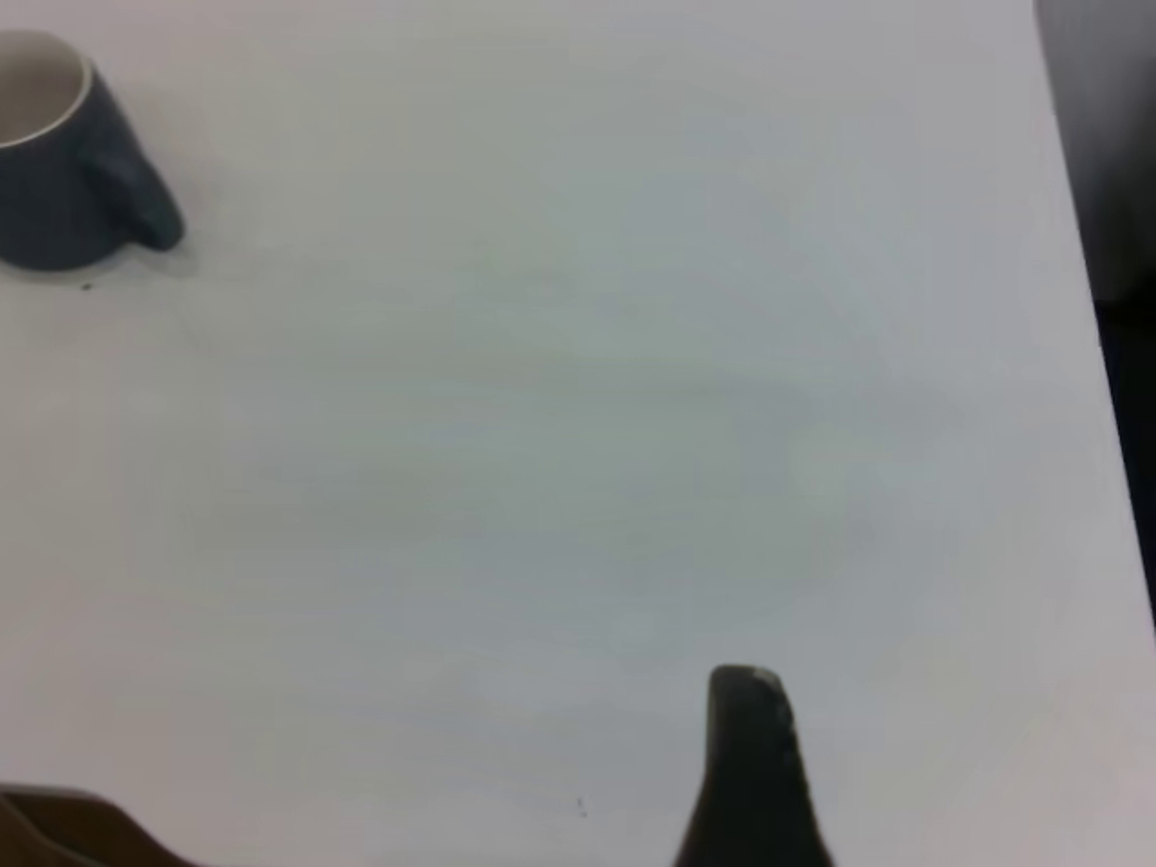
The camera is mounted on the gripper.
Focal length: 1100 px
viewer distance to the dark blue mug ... 51.2 cm.
